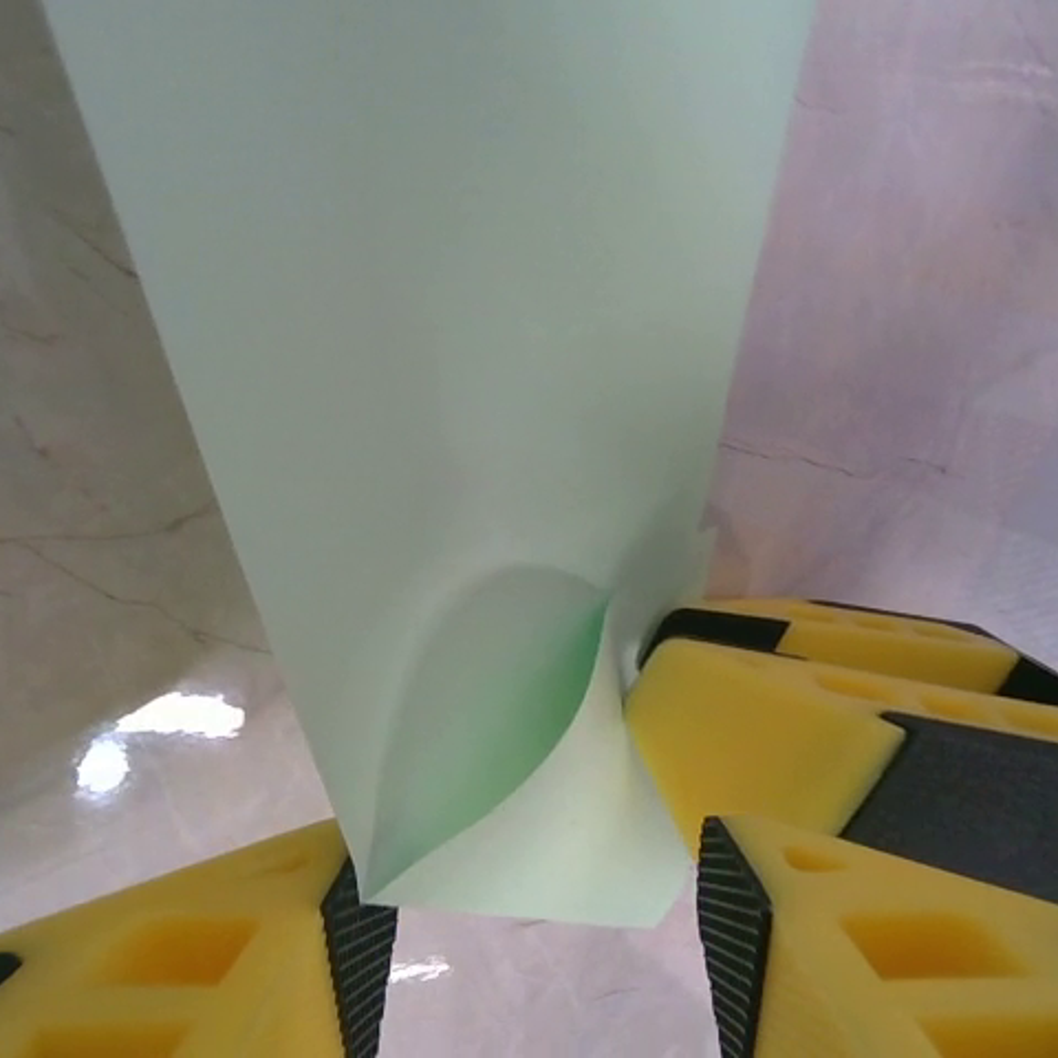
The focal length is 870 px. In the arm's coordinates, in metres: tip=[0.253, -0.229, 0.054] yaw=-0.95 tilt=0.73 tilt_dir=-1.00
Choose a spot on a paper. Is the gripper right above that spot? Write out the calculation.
Paper: at (441, 329)
Spot straight below the gripper: (409, 739)
Offset right in the picture ≈ 0.016 m
Offset up in the picture ≈ 0.048 m
Picture right, in the arm's axes = (cos(yaw), sin(yaw)) = (cos(-0.95), sin(-0.95)) = (0.582, -0.813)
Picture up, in the arm's axes = (-sin(yaw), cos(yaw)) = (0.813, 0.582)
Move = offset right * picture right + offset up * picture up = 0.016 * (0.582, -0.813) + 0.048 * (0.813, 0.582) = (0.048, 0.015) m
New position = tip + move = (0.253, -0.229) + (0.048, 0.015) = (0.301, -0.214) m
Distance to move = sqrt(0.048^2 + 0.015^2) = 0.050 m
Lined up (within 0.02 m)? 0.050 >= 0.02, so no
